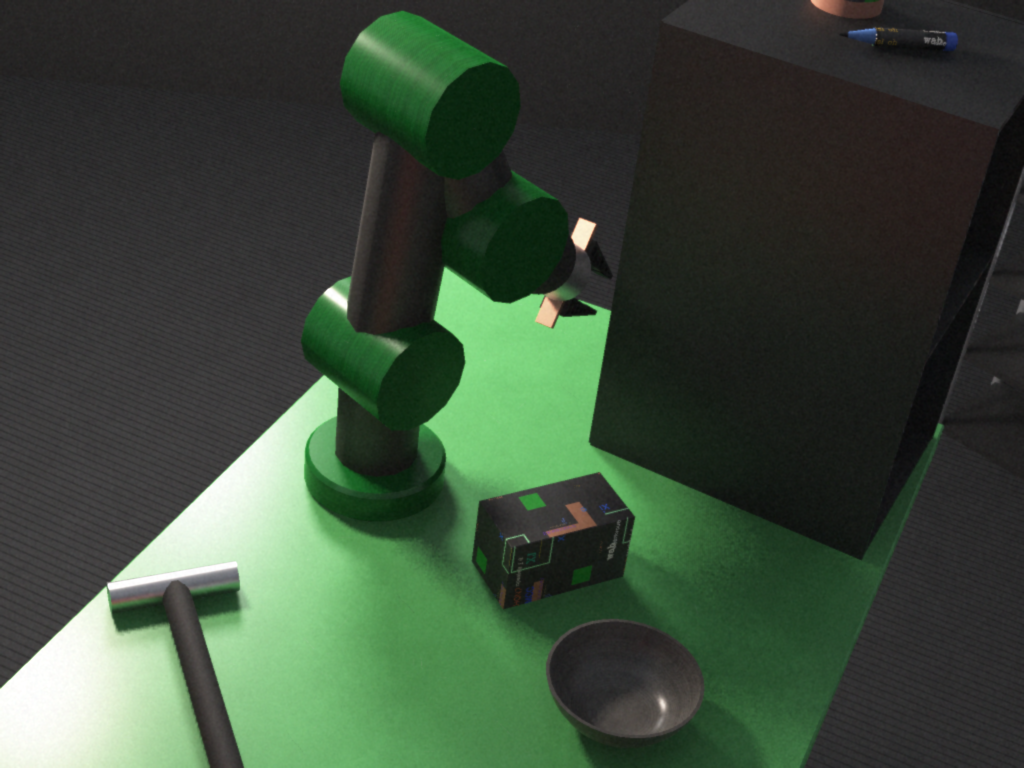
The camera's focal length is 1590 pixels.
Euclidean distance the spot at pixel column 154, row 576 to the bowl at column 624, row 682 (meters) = 0.41
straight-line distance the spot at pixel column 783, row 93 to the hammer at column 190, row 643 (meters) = 0.67
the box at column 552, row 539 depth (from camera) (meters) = 1.39
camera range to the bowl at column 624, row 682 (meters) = 1.35
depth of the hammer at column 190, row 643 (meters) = 1.31
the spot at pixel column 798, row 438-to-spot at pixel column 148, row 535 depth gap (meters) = 1.24
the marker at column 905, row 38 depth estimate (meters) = 1.35
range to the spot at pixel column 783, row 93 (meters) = 1.33
